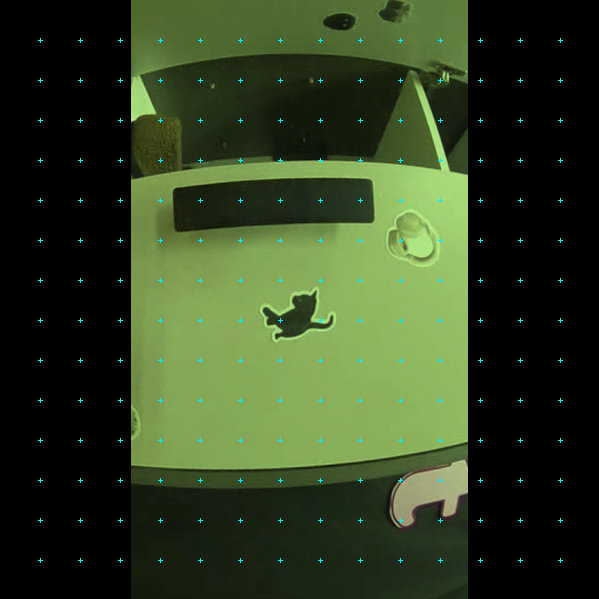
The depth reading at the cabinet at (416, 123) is 48 centimeters.
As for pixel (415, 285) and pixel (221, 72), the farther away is pixel (221, 72).
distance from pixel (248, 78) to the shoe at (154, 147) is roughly 21 centimeters
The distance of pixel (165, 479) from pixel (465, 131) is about 76 centimeters.
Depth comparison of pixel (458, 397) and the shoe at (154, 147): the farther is the shoe at (154, 147).
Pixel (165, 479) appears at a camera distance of 23 centimeters.
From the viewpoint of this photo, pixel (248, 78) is 47 centimeters away.
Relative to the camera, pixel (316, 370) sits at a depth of 24 centimeters.
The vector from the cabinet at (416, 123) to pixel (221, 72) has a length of 34 centimeters.
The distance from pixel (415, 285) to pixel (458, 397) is 10 centimeters.
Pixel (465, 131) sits 58 centimeters from the camera.
